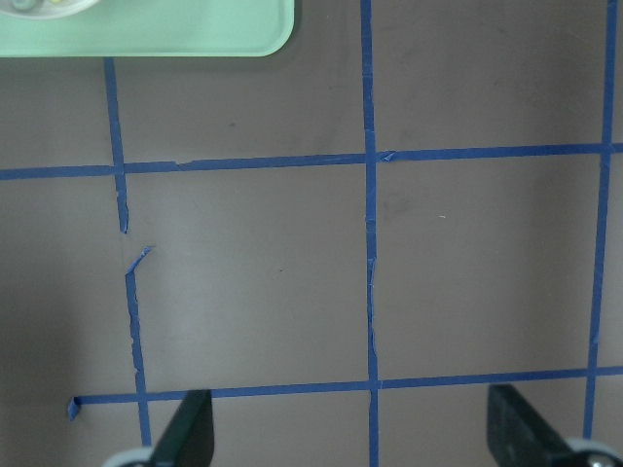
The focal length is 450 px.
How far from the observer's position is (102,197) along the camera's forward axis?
447mm

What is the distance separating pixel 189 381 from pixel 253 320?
99 millimetres

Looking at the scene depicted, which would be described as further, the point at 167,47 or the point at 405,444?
the point at 405,444

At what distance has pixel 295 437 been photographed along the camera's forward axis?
0.504 m

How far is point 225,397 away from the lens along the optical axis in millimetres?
493

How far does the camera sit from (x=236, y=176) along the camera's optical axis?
44.8 centimetres

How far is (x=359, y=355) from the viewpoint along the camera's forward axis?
1.604 ft

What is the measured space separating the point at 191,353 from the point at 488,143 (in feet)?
1.233

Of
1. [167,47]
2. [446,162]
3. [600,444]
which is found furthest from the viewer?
[600,444]

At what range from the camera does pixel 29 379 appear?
48.0 cm

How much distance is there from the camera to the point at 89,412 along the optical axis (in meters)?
0.490

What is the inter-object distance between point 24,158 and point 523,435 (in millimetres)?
480

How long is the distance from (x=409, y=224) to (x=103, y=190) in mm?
308

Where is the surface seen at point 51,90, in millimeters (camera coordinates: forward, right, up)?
(427, -248, 137)

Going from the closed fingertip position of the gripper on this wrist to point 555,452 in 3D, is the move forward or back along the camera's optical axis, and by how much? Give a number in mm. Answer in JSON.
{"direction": "back", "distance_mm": 52}

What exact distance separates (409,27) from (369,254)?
0.732 ft

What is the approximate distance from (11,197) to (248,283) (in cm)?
24.8

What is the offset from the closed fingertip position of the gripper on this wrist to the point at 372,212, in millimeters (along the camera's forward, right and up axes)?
(300, 48, 81)

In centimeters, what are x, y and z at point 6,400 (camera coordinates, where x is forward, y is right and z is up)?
(48.4, -33.1, -17.8)

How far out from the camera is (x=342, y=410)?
50.1 centimetres

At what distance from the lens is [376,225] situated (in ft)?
1.519

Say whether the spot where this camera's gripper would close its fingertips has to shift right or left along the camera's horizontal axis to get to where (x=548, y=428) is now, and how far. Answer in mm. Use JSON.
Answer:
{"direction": "right", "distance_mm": 49}

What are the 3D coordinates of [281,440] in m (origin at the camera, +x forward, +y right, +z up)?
(0.505, -0.035, -0.229)

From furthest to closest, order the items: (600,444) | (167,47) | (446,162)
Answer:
(600,444) > (446,162) > (167,47)

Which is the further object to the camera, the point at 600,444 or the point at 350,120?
the point at 600,444

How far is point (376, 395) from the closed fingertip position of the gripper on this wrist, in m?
0.364

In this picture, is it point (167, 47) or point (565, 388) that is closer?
point (167, 47)
